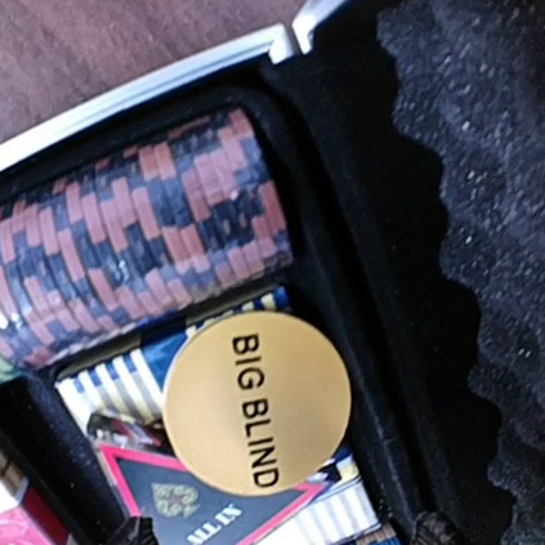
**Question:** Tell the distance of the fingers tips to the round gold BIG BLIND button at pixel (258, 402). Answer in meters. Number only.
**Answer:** 0.038

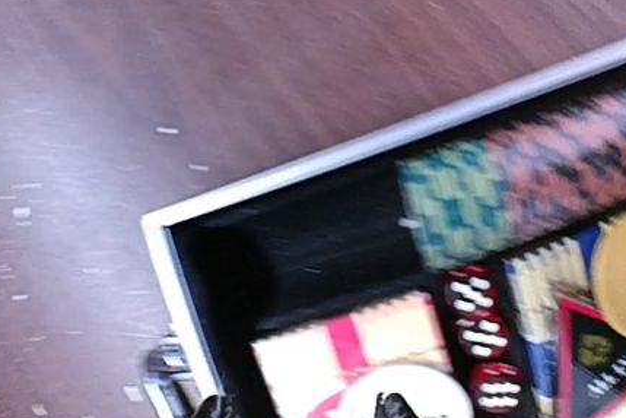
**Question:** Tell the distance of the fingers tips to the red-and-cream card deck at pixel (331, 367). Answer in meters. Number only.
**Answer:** 0.079

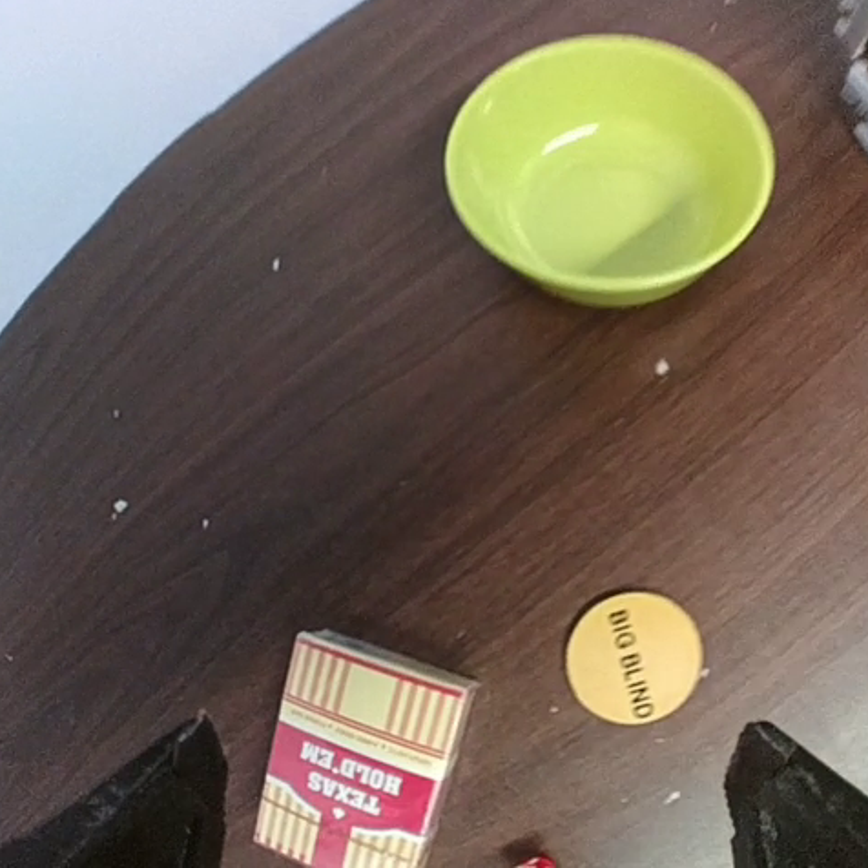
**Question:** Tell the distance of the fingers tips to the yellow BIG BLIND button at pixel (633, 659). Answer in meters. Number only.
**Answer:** 0.123

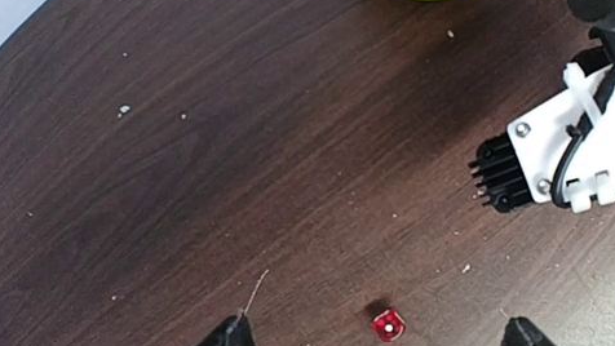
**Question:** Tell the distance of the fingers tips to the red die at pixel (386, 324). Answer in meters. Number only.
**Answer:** 0.165

